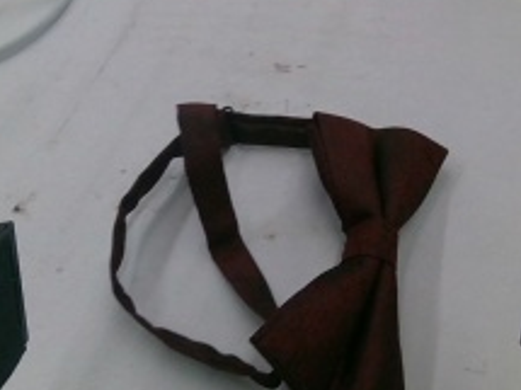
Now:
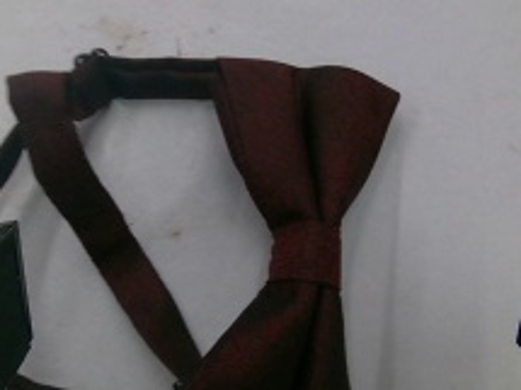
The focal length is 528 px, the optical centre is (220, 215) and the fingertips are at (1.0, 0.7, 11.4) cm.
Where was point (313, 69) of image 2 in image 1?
[383, 129]
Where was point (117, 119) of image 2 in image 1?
[234, 158]
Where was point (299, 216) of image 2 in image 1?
[368, 215]
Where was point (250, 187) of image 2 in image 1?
[333, 197]
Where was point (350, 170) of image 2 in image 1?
[408, 192]
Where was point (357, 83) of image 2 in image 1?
[416, 139]
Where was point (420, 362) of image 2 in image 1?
[458, 340]
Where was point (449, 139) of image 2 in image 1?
[487, 186]
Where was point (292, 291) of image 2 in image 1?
[359, 262]
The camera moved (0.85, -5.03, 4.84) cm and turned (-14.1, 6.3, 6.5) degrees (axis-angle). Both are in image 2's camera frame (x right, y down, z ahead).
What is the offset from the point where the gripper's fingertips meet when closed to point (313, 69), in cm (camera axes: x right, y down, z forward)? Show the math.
Match in image 1: (383, 129)
Lens distortion: small
Corrected for the turn = (383, 129) rotated by (14.1, -6.3, -6.5) degrees = (312, -24)
Shift in y = -24 - 69 = -93 px
Pixels from centre = -24 - 215 = -239 px
Depth = (focal length × move down - pixels from centre × move ahead) / shift = (528 × (-5.03) - (-239) × 4.84) / (-93) = (-2655.84 - (-1156.76)) / (-93) = -1499.08 / (-93) = 16.1 cm
Right of the camera = (x - centre x) × depth / focal length = (313 - 220) × 16.1 / 528 = 2.8 cm
Down from the camera = (y - centre y) × depth / focal length = (69 - 215) × 16.1 / 528 = -4.5 cm
From the fingertips = (right, down, depth) - fingertips = (2.8, -4.5, 16.1) - (1.0, 0.7, 11.4) = (1.8, -5.2, 4.7) cm
Between the fingers? no
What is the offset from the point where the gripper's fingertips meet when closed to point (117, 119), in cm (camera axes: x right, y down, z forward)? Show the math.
Match in image 1: (234, 158)
Lens distortion: small
Corrected for the turn = (234, 158) rotated by (14.1, -6.3, -6.5) degrees = (160, 22)
Shift in y = 22 - 119 = -97 px
Pixels from centre = 22 - 215 = -193 px
Depth = (focal length × move down - pixels from centre × move ahead) / shift = (528 × (-5.03) - (-193) × 4.84) / (-97) = (-2655.84 - (-934.12)) / (-97) = -1721.72 / (-97) = 17.7 cm
Right of the camera = (x - centre x) × depth / focal length = (117 - 220) × 17.7 / 528 = -3.5 cm
Down from the camera = (y - centre y) × depth / focal length = (119 - 215) × 17.7 / 528 = -3.2 cm
From the fingertips = (right, down, depth) - fingertips = (-3.5, -3.2, 17.7) - (1.0, 0.7, 11.4) = (-4.5, -3.9, 6.3) cm
Between the fingers? no
